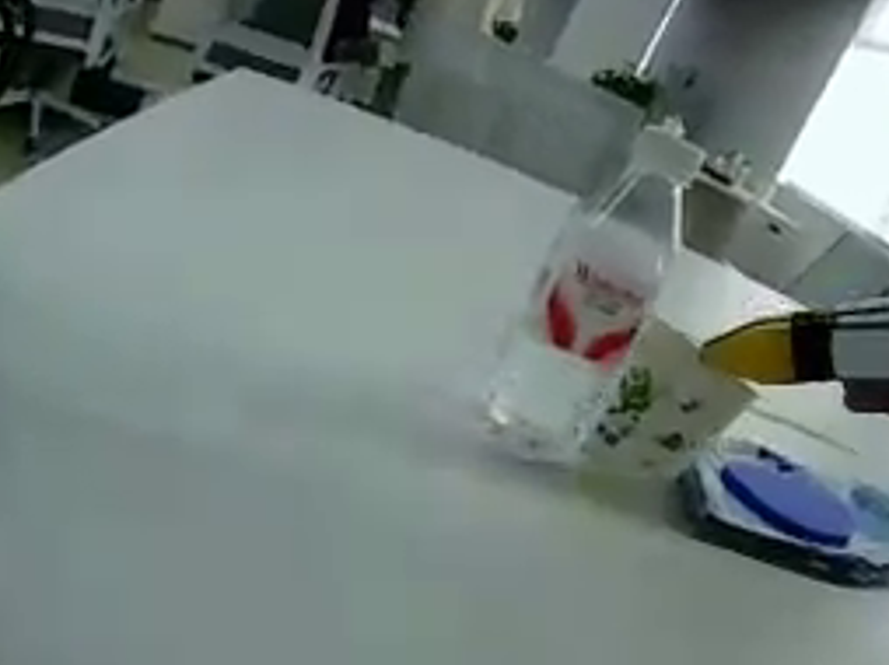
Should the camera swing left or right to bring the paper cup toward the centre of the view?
right
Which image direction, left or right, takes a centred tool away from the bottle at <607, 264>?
left
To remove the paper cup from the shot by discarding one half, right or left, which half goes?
right
